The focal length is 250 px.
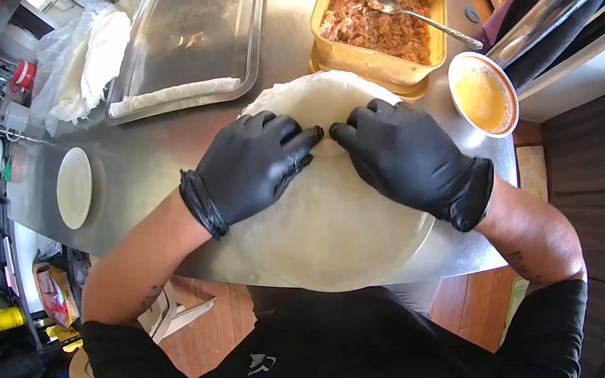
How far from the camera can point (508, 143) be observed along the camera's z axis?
26.9 centimetres

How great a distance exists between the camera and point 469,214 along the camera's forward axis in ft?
0.570

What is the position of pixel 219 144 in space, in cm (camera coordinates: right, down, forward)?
(-7.9, -4.1, 22.1)

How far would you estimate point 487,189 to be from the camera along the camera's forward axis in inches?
6.53

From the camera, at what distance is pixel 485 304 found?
3.339 ft

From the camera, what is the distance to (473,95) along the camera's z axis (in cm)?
26.3

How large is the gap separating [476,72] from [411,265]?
1.188 feet

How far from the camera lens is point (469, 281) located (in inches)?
39.44

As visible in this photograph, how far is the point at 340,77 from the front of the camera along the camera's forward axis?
263 mm

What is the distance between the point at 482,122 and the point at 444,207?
0.176 m

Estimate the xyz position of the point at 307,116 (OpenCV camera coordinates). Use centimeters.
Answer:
(0.5, -8.0, 26.5)

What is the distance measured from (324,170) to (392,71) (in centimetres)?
14.4

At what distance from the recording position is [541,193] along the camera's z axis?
959 millimetres

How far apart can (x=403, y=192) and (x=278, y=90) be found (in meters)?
0.173

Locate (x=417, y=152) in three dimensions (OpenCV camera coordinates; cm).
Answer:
(9.3, -2.9, 18.4)

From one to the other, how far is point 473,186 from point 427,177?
4.4 cm

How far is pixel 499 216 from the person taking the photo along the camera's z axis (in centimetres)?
16.8
